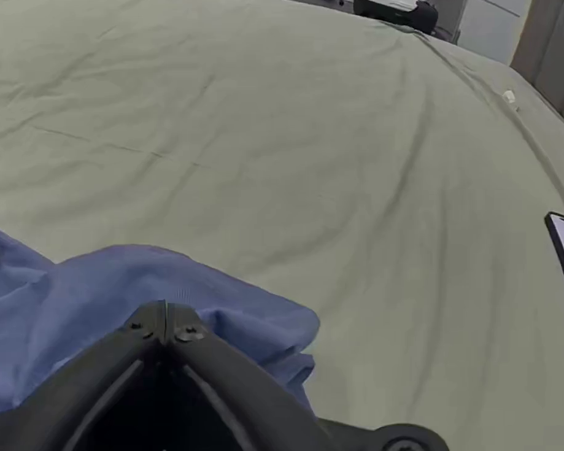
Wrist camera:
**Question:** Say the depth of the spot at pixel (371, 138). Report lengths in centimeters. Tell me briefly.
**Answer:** It's about 41.7 cm away.

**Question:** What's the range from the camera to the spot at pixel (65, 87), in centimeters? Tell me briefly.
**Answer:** Approximately 33.9 cm.

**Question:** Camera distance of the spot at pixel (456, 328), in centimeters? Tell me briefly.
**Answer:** Estimated at 26.6 cm.

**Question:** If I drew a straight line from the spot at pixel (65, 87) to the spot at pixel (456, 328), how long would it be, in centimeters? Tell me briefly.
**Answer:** Straight line: 47.9 cm.

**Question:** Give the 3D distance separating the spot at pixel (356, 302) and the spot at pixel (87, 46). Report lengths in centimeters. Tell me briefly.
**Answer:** Best guess: 50.4 cm.

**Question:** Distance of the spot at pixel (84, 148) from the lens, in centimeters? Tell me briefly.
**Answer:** It's roughly 28.4 cm from the lens.

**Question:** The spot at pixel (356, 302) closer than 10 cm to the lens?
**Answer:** No.

